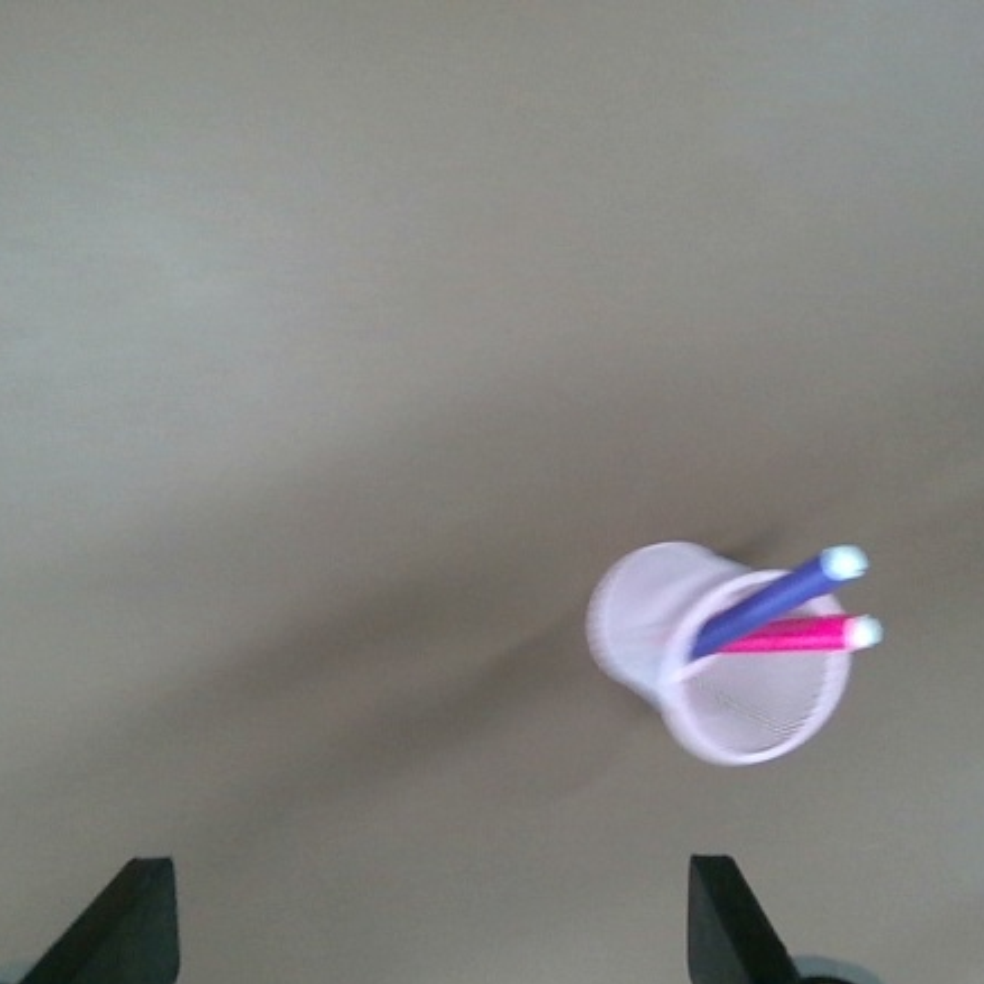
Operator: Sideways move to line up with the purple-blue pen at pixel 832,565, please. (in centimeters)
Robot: 15.8 centimeters to the right
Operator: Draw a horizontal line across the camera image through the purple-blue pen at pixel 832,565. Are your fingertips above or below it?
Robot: below
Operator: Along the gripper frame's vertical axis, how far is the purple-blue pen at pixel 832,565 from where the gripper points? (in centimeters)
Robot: 3.6 centimeters up
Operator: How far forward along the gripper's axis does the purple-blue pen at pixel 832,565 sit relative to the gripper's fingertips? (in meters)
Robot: approx. 0.213 meters
